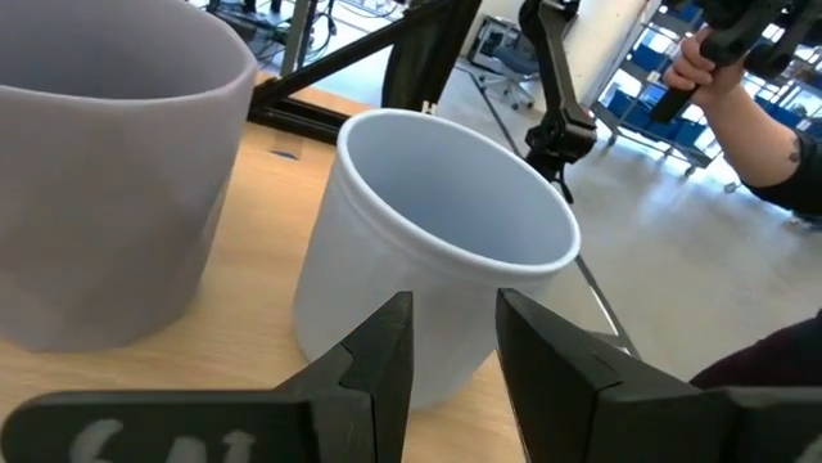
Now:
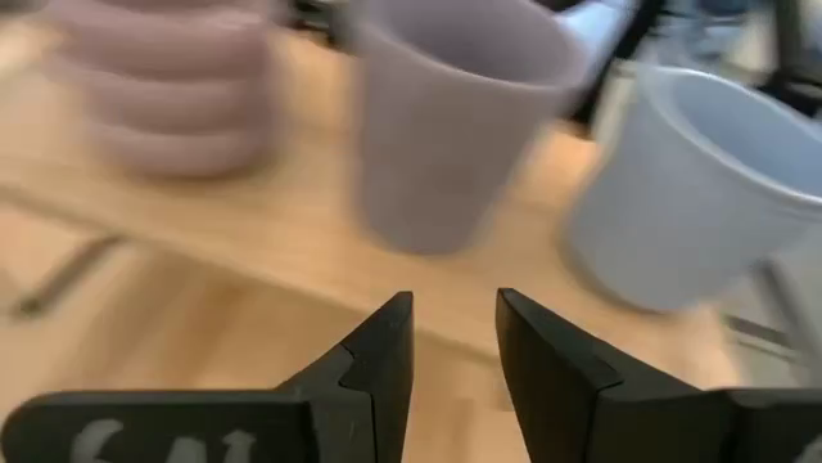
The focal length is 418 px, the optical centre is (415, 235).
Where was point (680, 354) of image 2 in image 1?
[463, 408]
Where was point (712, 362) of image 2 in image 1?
[497, 409]
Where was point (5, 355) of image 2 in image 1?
out of view
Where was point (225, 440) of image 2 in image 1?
on the gripper
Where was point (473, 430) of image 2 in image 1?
out of view
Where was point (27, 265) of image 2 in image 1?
out of view
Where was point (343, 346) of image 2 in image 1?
on the gripper
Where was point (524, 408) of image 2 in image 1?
on the gripper
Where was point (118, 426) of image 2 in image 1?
on the gripper
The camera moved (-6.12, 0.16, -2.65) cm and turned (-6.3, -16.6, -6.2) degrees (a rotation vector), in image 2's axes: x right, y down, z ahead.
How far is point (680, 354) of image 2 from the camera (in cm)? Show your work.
Same point in image 1: (463, 408)
Lens distortion: small
Corrected for the turn = (463, 408) rotated by (6.3, 16.6, 6.2) degrees = (571, 377)
Shift in x = 571 - 680 = -109 px
Pixels from centre = 571 - 415 = 156 px
Depth = (focal length · move right - pixels from centre · move ahead) / shift = (418 · (-6.12) - 156 · (-2.65)) / (-109) = (-2558.16 - (-413.4)) / (-109) = -2144.76 / (-109) = 19.7 cm
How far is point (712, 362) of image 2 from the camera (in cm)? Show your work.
Same point in image 1: (497, 409)
Lens distortion: small
Corrected for the turn = (497, 409) rotated by (6.3, 16.6, 6.2) degrees = (609, 386)
Shift in x = 609 - 712 = -103 px
Pixels from centre = 609 - 415 = 194 px
Depth = (focal length · move right - pixels from centre · move ahead) / shift = (418 · (-6.12) - 194 · (-2.65)) / (-103) = (-2558.16 - (-514.1)) / (-103) = -2044.06 / (-103) = 19.8 cm
